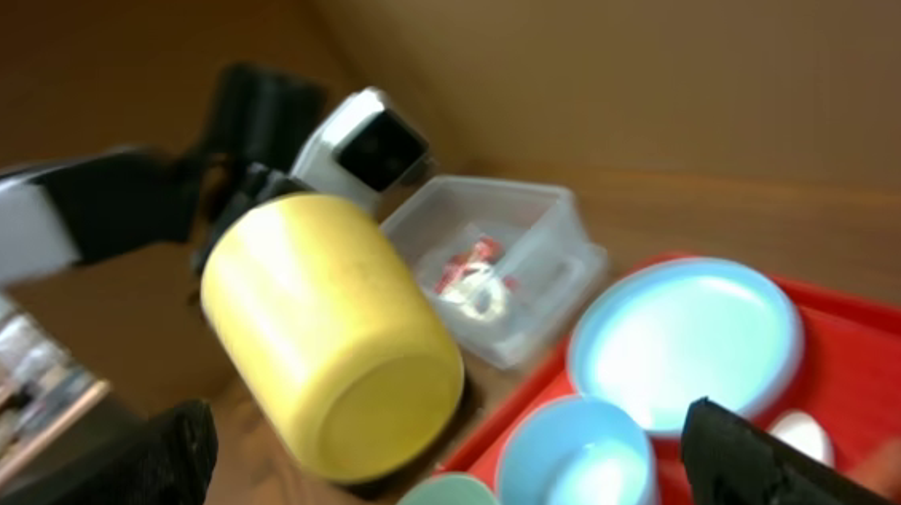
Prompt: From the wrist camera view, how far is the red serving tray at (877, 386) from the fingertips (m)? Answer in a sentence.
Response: It measures 0.383 meters.

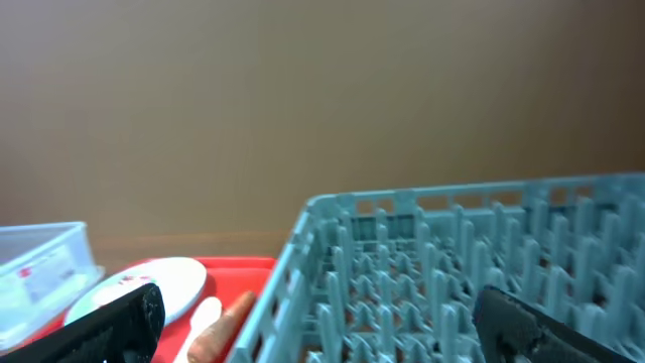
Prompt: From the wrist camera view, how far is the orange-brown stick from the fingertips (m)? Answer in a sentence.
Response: It measures 0.316 meters.

